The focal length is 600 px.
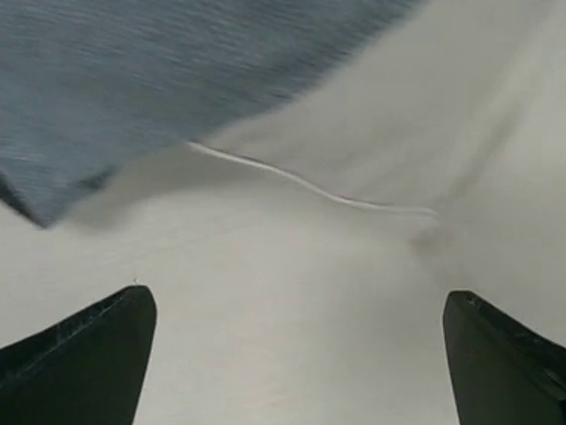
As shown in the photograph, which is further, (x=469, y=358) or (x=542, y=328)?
(x=542, y=328)

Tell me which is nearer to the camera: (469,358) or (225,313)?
(469,358)

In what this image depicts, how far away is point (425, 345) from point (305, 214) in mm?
104

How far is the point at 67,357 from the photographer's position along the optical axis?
103 millimetres

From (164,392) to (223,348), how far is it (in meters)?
0.041

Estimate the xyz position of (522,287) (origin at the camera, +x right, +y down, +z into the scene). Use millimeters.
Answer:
(140, 44, 341)

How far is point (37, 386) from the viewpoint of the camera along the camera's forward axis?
93 millimetres

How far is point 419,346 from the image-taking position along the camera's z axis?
13.41 inches

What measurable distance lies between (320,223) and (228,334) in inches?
3.17

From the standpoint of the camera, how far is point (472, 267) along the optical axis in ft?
1.112

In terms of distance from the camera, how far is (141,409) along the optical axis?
1.097 ft

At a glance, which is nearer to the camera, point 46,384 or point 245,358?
point 46,384

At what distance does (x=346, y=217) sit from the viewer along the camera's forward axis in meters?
0.327

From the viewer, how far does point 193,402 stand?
0.336m

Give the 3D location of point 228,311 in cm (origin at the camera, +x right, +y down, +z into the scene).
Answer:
(-3.0, 5.5, 33.3)

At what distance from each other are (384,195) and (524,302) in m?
0.107

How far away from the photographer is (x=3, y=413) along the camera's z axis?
0.084 m
